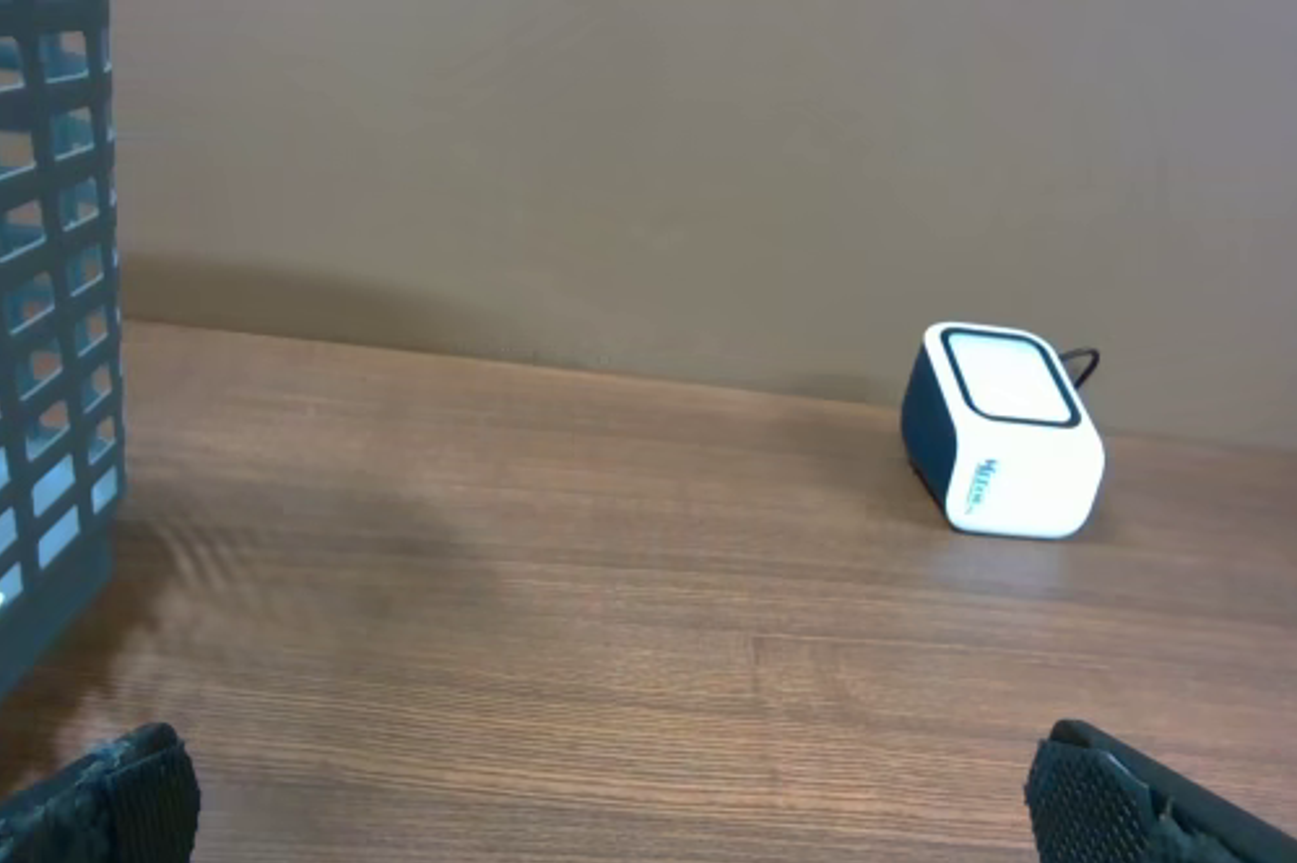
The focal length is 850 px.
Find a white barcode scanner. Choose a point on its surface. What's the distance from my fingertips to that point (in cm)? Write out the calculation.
Where the fingertips would meet: at (610, 769), depth ≈ 9.5 cm
White barcode scanner: at (1007, 453), depth ≈ 47.0 cm
Ahead = object depth - fingertip depth = 47.0 - 9.5 = 37.5 cm
Right of the fingertips ≈ 21.8 cm
Down from the fingertips ≈ -4.3 cm
Distance = √(ahead² + right² + down²) = √(37.5² + 21.8² + (-4.3)²) = 43.6 cm
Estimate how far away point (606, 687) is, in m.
0.349
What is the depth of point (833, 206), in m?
0.575
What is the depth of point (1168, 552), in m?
0.502
